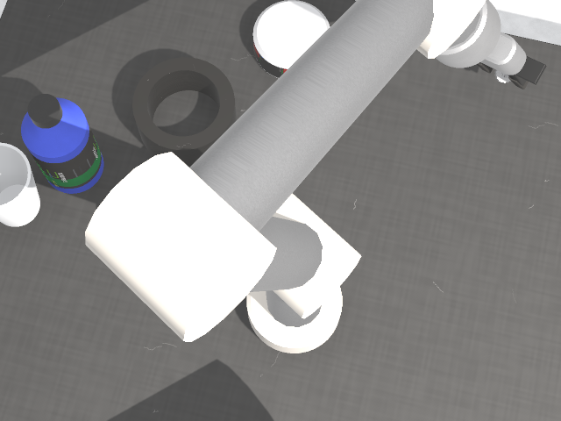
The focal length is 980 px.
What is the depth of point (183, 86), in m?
1.065
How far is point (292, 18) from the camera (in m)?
1.065
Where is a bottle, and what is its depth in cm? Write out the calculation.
Location: (62, 144)
Endpoints: (34, 159), (89, 126)
Apparent size = √((89 - 34)² + (159 - 126)²) = 64 px
Real size ≈ 6.2 cm
Depth = focal length × real size / apparent size = 980 × 6.2 / 64 = 94.9 cm
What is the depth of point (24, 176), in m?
1.011
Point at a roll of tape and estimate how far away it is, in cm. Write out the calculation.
Location: (173, 82)
Endpoints: (143, 144), (218, 69)
Apparent size = √((218 - 143)² + (144 - 69)²) = 106 px
Real size ≈ 11.2 cm
Depth = focal length × real size / apparent size = 980 × 11.2 / 106 = 103.5 cm
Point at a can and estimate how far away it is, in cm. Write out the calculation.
Location: (286, 34)
Endpoints: (256, 58), (310, 4)
Apparent size = √((310 - 256)² + (58 - 4)²) = 76 px
Real size ≈ 8.5 cm
Depth = focal length × real size / apparent size = 980 × 8.5 / 76 = 109.6 cm
